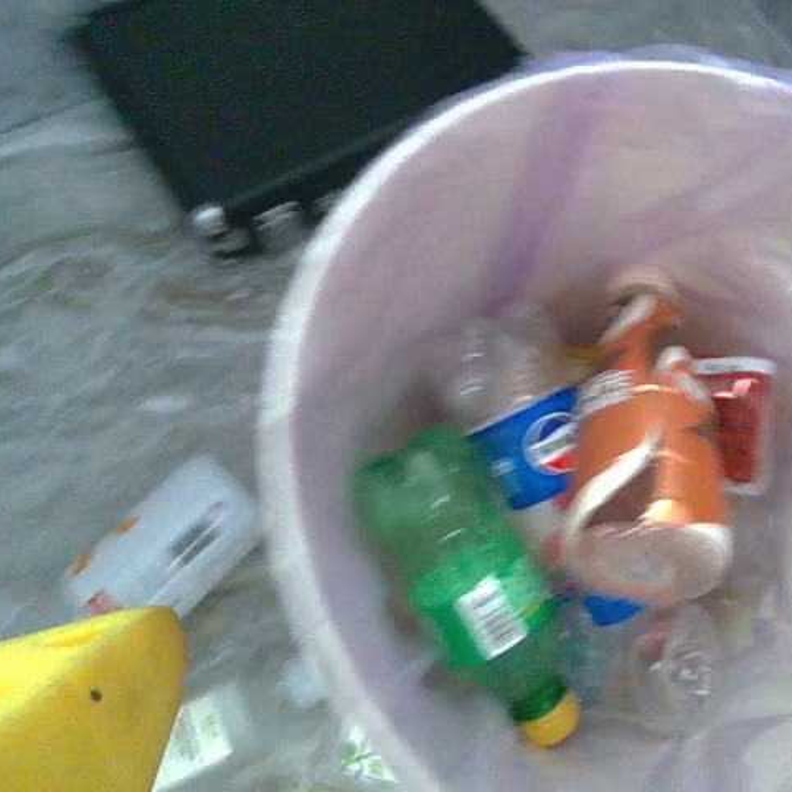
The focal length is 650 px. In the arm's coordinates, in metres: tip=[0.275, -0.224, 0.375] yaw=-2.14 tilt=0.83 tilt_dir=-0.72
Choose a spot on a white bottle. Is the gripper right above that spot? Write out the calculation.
White bottle: pixel (165, 543)
Where the gripper would land: (428, 646)
Offset right in the picture ≈ -0.153 m
Offset up in the picture ≈ 0.056 m
Picture right, in the arm's axes = (cos(yaw), sin(yaw)) = (cos(-2.14), sin(-2.14)) = (-0.539, -0.842)
Picture up, in the arm's axes = (-sin(yaw), cos(yaw)) = (0.842, -0.539)
Move = offset right × picture right + offset up × picture up = -0.153 × (-0.539, -0.842) + 0.056 × (0.842, -0.539) = (0.130, 0.099) m
Goal = tip + move = (0.275, -0.224) + (0.130, 0.099) = (0.405, -0.125) m
Length of the move = √(0.130² + 0.099²) = 0.163 m
Lined up (within 0.02 m)? 0.163 ≥ 0.02, so no
